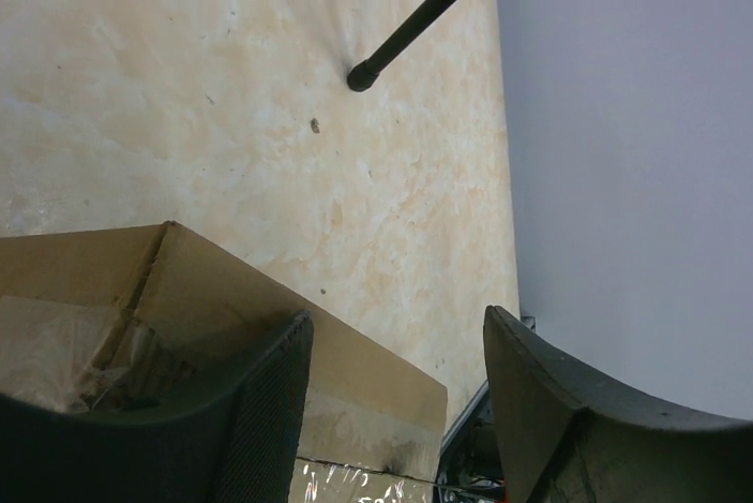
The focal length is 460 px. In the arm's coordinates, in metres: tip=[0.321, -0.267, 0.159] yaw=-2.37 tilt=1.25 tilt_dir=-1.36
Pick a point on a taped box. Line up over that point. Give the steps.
Taped box: at (86, 316)
Where the gripper would land: (336, 314)
Error right in the image ≈ -0.074 m
Error up in the image ≈ 0.003 m
Image right, in the arm's axes = (cos(yaw), sin(yaw)) = (cos(-2.37), sin(-2.37)) = (-0.717, -0.697)
Image up, in the arm's axes = (-sin(yaw), cos(yaw)) = (0.697, -0.717)
Move = error right · image right + error up · image up = -0.074 · (-0.717, -0.697) + 0.003 · (0.697, -0.717) = (0.055, 0.049) m
Goal = tip + move = (0.321, -0.267) + (0.055, 0.049) = (0.376, -0.218) m
Distance to move = √(0.055² + 0.049²) = 0.074 m
Already lined up (within 0.02 m)? 0.074 ≥ 0.02, so no
